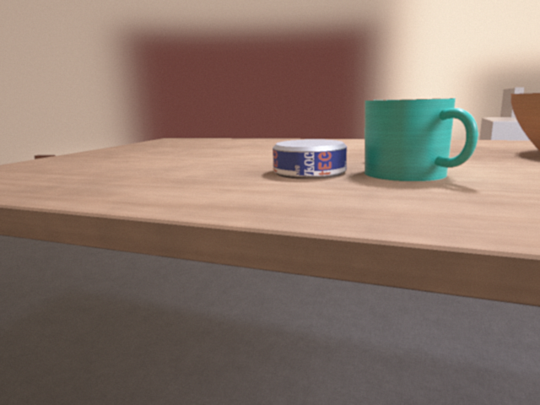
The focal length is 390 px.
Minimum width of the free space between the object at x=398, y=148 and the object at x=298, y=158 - 1.9cm
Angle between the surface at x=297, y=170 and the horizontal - 90 degrees
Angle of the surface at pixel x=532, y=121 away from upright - 27 degrees
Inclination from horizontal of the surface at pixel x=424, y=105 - 89 degrees
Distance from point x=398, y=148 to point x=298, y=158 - 10.2cm
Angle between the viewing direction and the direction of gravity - 75 degrees
